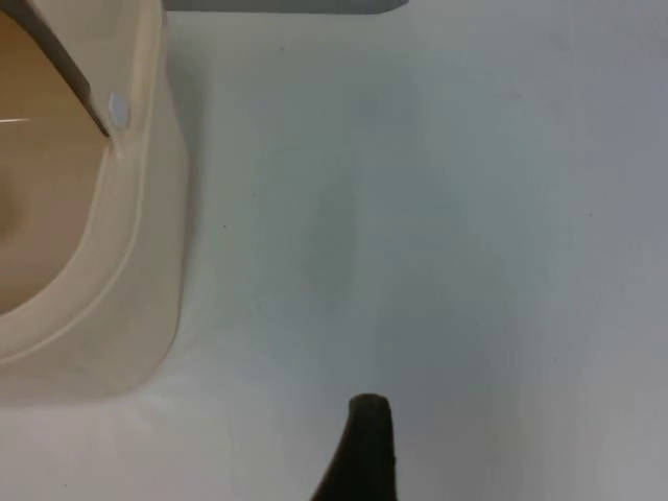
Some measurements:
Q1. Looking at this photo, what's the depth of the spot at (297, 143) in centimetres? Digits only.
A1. 47.4

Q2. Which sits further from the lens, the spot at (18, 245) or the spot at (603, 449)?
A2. spot at (18, 245)

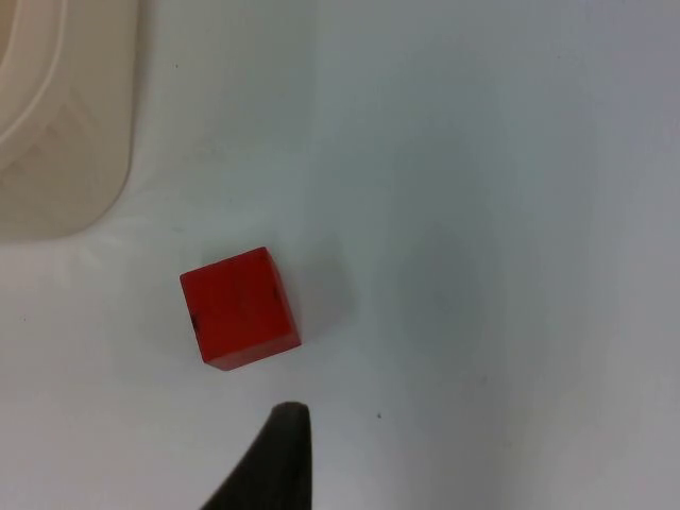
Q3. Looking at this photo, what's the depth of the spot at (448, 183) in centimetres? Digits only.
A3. 40.3

